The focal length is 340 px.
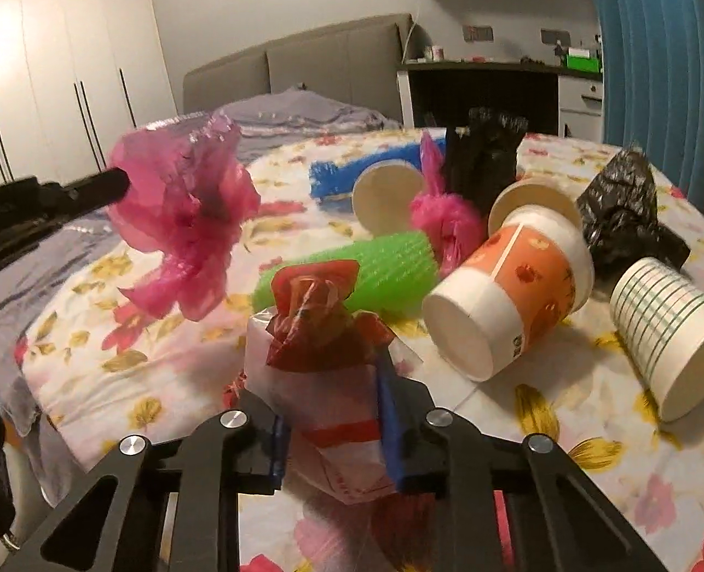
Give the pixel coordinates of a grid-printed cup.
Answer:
(675,337)

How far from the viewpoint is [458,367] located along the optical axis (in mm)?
171

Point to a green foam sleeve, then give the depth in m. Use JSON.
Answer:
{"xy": [374, 266], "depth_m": 0.214}

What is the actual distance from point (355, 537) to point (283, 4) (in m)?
2.58

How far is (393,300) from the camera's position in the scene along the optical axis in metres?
0.21

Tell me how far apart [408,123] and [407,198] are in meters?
1.36

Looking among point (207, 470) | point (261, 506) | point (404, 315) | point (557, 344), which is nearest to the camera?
point (207, 470)

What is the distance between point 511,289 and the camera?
0.14 m

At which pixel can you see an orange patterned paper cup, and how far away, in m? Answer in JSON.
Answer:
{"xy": [517, 293], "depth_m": 0.141}

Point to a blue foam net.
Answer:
[363,167]

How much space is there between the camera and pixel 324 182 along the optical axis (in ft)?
1.17

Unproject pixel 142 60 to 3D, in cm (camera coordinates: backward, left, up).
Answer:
(-205.9, 182.9, 198.7)

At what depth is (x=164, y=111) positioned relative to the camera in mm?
2456

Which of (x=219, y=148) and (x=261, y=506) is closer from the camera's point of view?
(x=261, y=506)

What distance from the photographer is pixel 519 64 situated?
107.9 centimetres

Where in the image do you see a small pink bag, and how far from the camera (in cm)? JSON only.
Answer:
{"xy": [445, 217], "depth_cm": 23.6}

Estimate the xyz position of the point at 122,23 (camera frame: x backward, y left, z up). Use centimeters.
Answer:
(-172.4, 194.7, 226.2)

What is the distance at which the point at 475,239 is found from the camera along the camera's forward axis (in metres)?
0.24

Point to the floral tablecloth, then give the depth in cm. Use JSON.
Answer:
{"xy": [161, 364], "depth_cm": 20.5}

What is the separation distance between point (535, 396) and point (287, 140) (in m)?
1.47

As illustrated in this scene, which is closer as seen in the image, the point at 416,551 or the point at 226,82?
the point at 416,551

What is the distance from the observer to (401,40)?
1.48 metres

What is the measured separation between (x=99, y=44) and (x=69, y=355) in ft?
9.96
